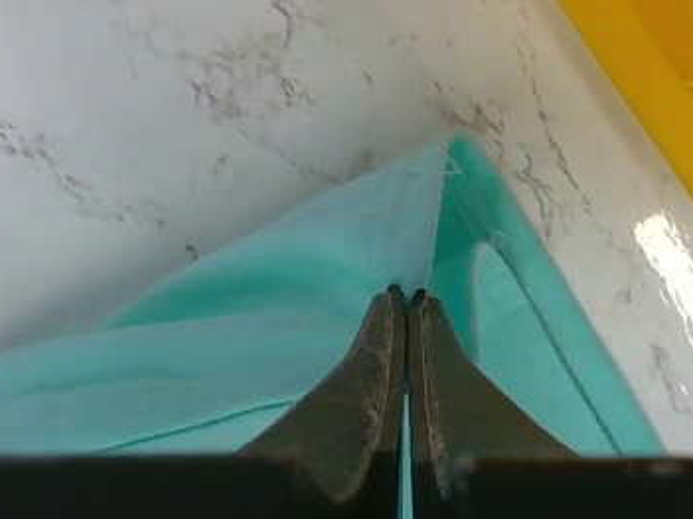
Quick one: the spot at (674, 245) nearer the lens than the spot at (672, 156)? Answer: No
Depth of the spot at (328, 210) from the viewer? Answer: 0.222m
How far is the spot at (117, 158) beyond the spot at (638, 312) as seen from the camera? Answer: 0.036m
What's the depth to the spot at (682, 12)? Answer: 0.200m
